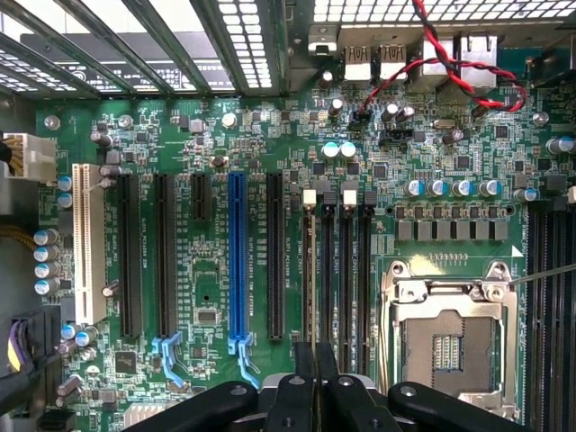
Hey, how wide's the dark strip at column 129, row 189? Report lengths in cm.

1.2 centimetres

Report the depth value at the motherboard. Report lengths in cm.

19.4 centimetres

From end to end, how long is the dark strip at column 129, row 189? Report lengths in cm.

9.0 centimetres

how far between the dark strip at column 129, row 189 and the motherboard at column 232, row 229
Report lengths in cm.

6.2 centimetres

